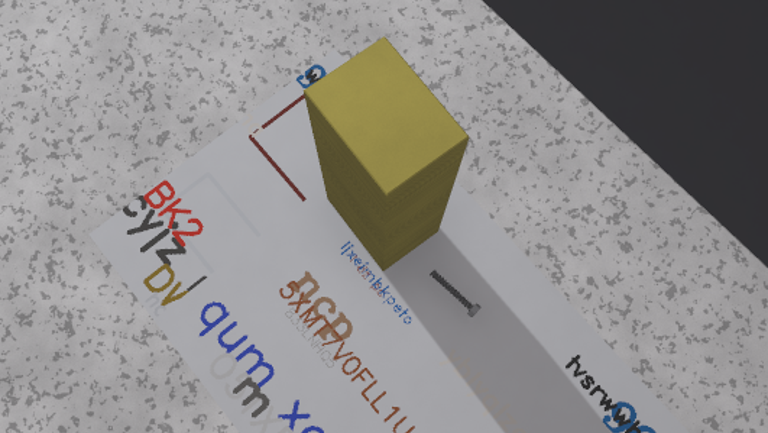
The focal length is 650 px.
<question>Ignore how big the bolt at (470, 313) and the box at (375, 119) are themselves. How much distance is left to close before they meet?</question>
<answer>0.9 inches</answer>
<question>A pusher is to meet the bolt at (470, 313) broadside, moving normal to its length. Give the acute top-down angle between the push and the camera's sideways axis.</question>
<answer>49°</answer>
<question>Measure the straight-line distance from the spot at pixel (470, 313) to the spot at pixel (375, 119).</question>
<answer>7.6 inches</answer>
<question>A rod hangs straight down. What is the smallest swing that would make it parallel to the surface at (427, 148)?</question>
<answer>90°</answer>
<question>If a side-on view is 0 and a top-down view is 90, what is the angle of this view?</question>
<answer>73°</answer>
